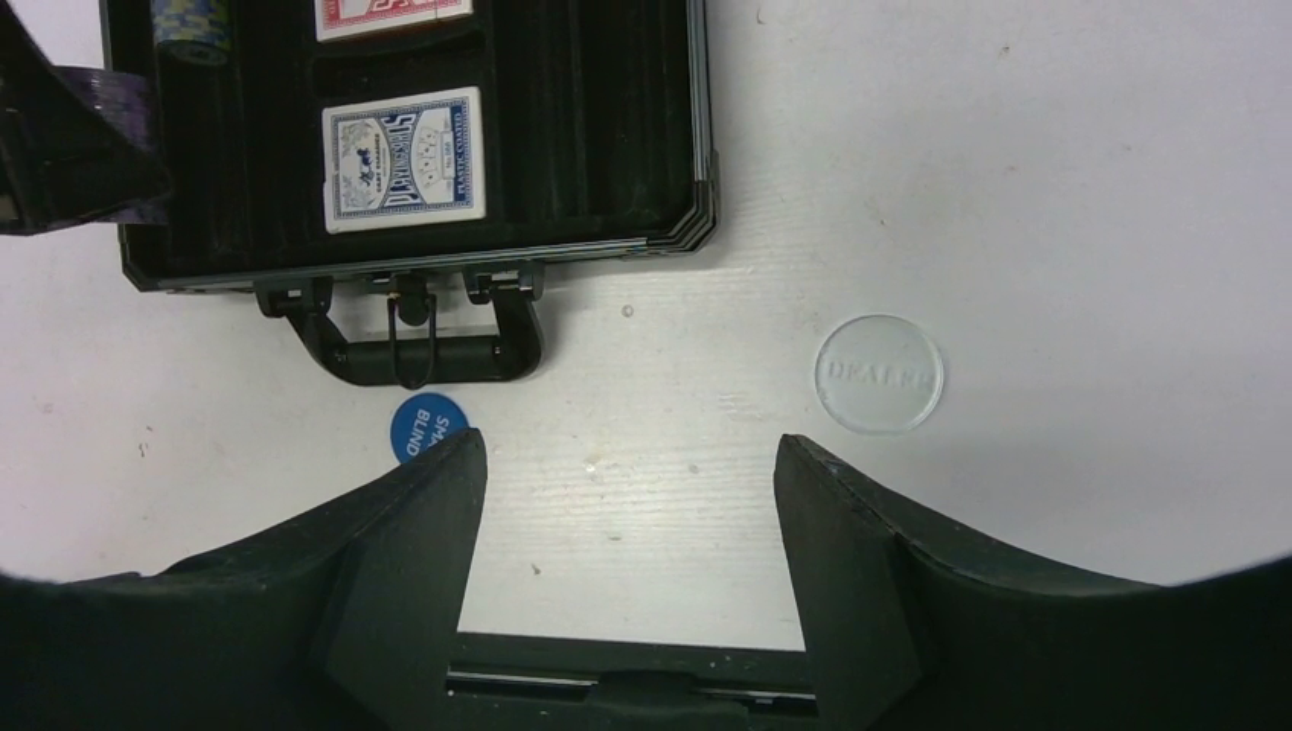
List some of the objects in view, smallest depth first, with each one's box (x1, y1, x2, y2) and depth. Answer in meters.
clear dealer button: [815, 315, 945, 434]; 0.312 m
black poker chip case: [101, 0, 719, 388]; 0.321 m

